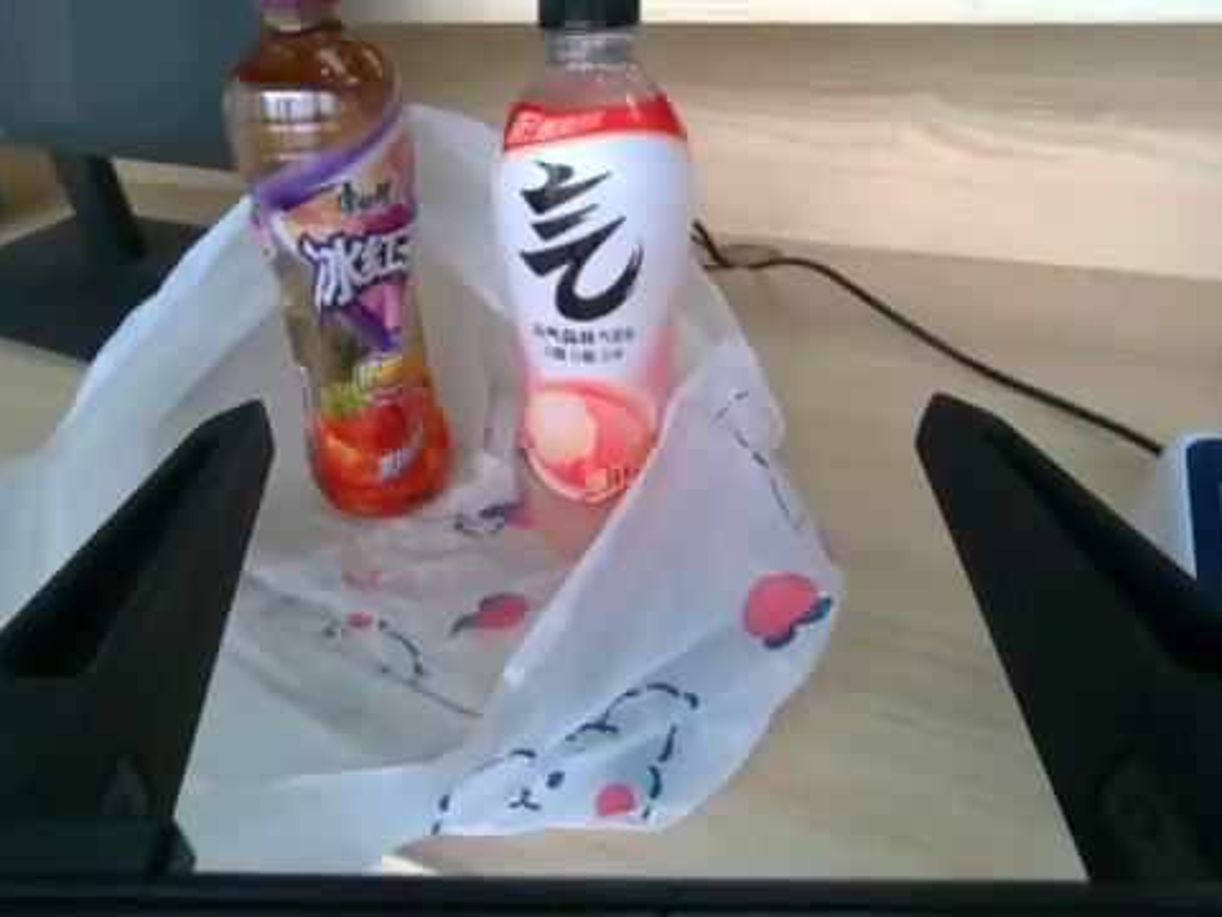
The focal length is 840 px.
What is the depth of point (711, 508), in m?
0.280
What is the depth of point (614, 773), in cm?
24.2
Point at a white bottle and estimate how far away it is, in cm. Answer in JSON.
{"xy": [596, 268], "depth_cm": 25.6}
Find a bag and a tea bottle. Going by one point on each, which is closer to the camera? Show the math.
Bag: pixel (596, 739), depth ~ 24.4 cm
Tea bottle: pixel (342, 255), depth ~ 29.7 cm
Compare the depths: 24.4 < 29.7
Answer: bag
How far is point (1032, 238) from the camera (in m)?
0.545
